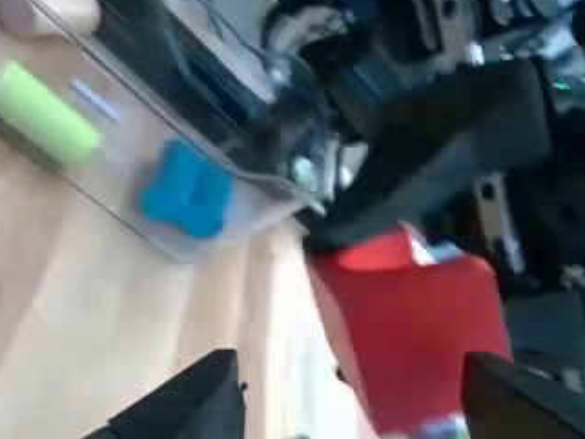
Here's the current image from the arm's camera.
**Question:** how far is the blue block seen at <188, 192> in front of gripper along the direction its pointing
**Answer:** 286mm

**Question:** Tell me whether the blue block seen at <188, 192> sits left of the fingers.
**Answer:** yes

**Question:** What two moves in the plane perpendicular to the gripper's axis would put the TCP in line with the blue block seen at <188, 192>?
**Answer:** left: 87mm, then down: 30mm

